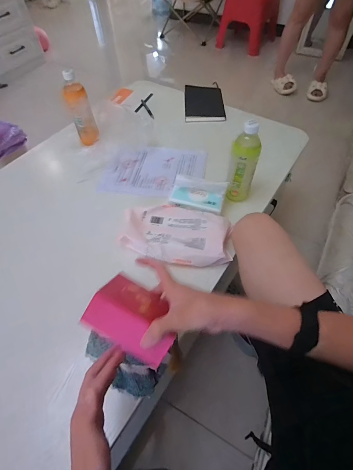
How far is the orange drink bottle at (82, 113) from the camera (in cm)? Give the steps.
Edges: (63, 70), (93, 144)
True size: about 23.4 cm
Size in pixels = sqrt((93 - 63)^2 + (144 - 70)^2) = 80 px
Focal length: about 260 px
Distance from the camera = focal length * true size / size in pixels = 260 * 23.4 / 80 = 76.0 cm
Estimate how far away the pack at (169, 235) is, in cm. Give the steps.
Edges: (121, 236), (231, 259)
True size: about 26.5 cm
Size in pixels = sqrt((231 - 121)^2 + (259 - 236)^2) = 112 px
Distance from the camera = focal length * true size / size in pixels = 260 * 26.5 / 112 = 61.5 cm
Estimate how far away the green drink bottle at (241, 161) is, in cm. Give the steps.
Edges: (253, 120), (233, 201)
True size: about 20.1 cm
Size in pixels = sqrt((253 - 233)^2 + (201 - 120)^2) = 83 px
Distance from the camera = focal length * true size / size in pixels = 260 * 20.1 / 83 = 63.0 cm
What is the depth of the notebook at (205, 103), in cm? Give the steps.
Edges: (184, 105), (224, 105)
True size: about 14.9 cm
Size in pixels = 224 - 184 = 40 px
Distance from the camera = focal length * true size / size in pixels = 260 * 14.9 / 40 = 96.8 cm
